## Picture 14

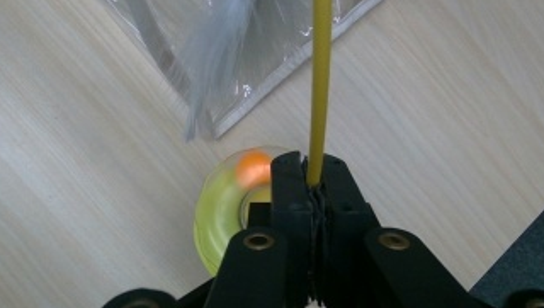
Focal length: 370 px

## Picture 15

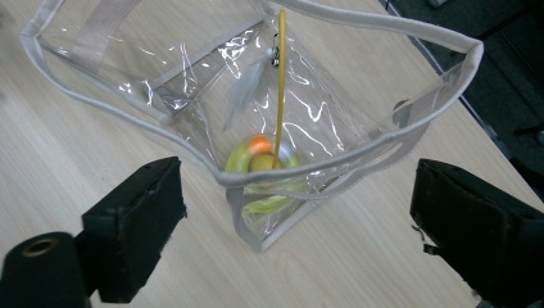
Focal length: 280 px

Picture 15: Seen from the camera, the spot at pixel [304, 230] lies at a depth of 0.35 m.
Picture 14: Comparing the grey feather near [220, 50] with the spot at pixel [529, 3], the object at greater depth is the spot at pixel [529, 3].
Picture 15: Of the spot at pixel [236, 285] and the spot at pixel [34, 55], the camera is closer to the spot at pixel [34, 55].
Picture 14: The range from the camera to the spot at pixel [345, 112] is 0.32 m.
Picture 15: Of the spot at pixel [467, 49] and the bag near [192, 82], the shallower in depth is the spot at pixel [467, 49].
